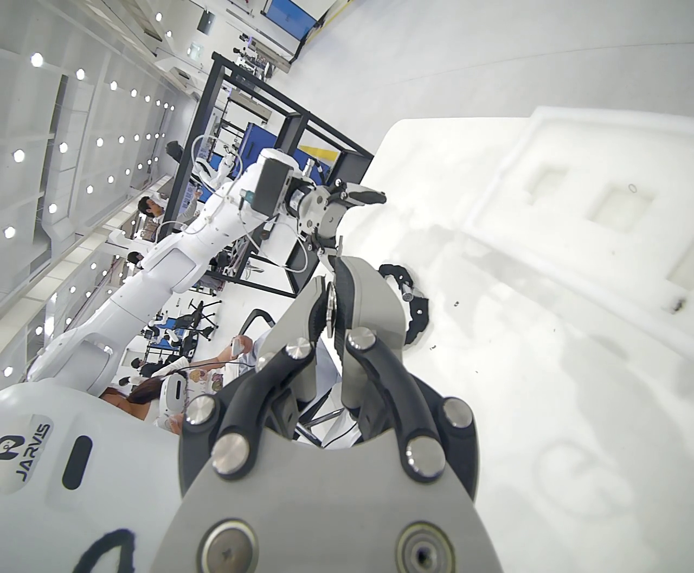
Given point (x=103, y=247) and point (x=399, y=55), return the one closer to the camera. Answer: Closer: point (x=399, y=55)
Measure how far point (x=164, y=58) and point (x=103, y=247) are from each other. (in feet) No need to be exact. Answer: Close to 14 feet.
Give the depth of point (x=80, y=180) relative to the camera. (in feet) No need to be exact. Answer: The camera is 14 feet from point (x=80, y=180).
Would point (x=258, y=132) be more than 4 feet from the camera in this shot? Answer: yes
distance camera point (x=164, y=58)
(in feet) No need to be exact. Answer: Around 16 feet.
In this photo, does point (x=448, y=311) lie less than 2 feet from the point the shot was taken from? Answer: yes
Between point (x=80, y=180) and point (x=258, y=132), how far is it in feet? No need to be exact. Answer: Estimated: 16 feet.
